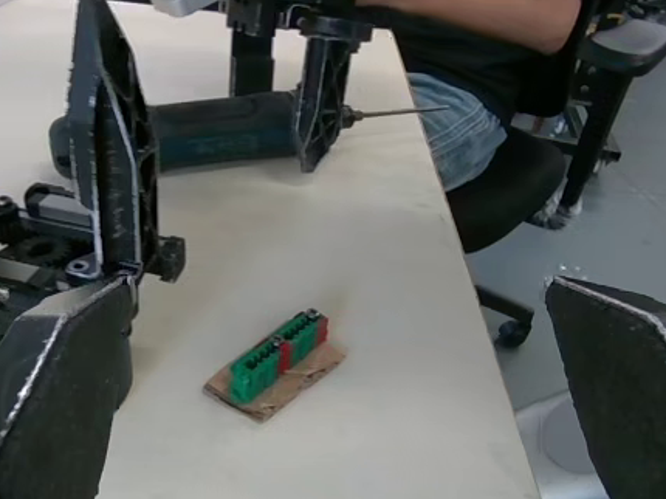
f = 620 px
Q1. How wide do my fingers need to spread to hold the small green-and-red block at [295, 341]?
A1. 0.6 inches.

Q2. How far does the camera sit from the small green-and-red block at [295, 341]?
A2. 9.2 inches.

